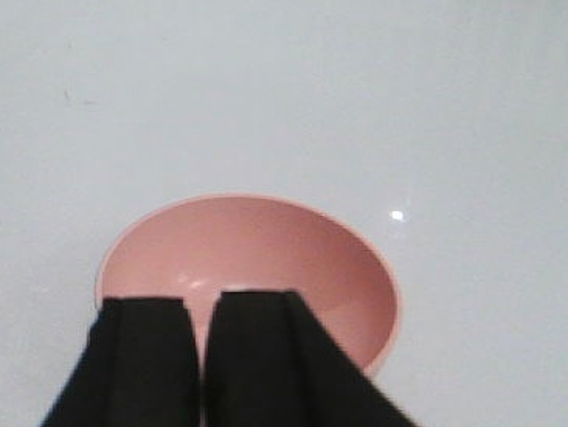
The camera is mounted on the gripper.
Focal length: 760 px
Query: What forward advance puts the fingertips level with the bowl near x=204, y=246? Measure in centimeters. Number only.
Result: 25.5
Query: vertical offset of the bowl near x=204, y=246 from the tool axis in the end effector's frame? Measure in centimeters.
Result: down by 11.9
